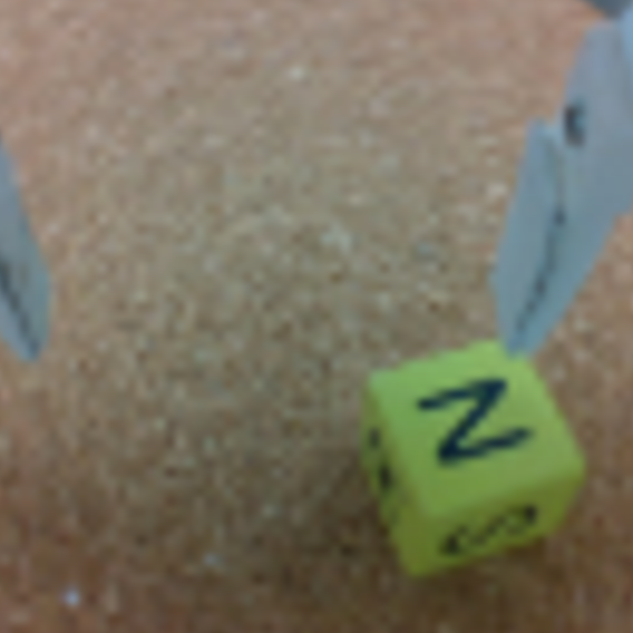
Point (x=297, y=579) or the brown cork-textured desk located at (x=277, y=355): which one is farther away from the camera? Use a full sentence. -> Out of point (x=297, y=579) and the brown cork-textured desk located at (x=277, y=355), the one further from the camera is the brown cork-textured desk located at (x=277, y=355).
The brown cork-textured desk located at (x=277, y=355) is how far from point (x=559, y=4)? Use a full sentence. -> From point (x=559, y=4) to the brown cork-textured desk located at (x=277, y=355) it is 17.3 cm.
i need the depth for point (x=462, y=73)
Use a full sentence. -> Relative to the camera, point (x=462, y=73) sits at a depth of 32.5 cm.
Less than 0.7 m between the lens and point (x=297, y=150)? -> Yep
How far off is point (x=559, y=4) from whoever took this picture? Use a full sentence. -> Point (x=559, y=4) has a depth from the camera of 34.8 cm.
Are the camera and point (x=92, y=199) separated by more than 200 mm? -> Yep
